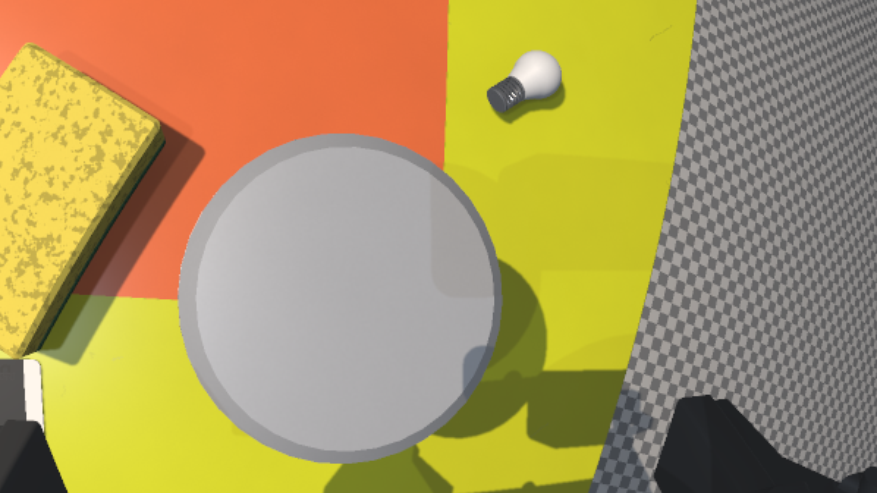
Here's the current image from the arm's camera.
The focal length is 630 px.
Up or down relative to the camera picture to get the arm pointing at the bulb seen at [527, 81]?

up

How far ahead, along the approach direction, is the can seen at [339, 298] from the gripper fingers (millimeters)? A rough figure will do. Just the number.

52

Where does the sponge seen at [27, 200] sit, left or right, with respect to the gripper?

left

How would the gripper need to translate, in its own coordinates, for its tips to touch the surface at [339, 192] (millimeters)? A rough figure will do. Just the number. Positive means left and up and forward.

(3, 19, 62)

